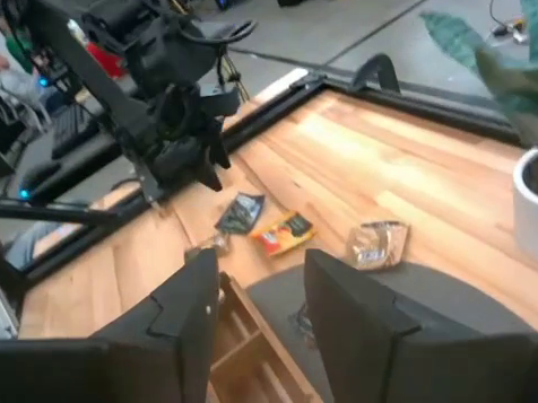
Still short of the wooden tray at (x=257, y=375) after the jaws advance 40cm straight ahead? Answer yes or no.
No.

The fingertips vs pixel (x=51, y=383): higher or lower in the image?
Higher.

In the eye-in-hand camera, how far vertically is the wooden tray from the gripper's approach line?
Down by 22.2cm.

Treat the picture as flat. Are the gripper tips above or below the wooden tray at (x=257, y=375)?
Above.

